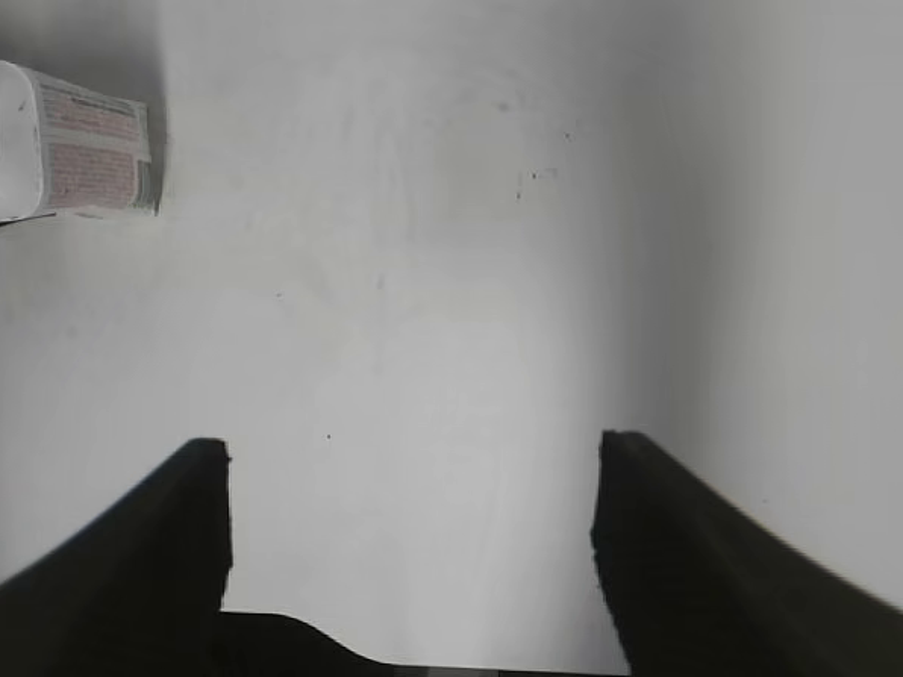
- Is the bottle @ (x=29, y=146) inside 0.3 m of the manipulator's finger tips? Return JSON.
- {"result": true}
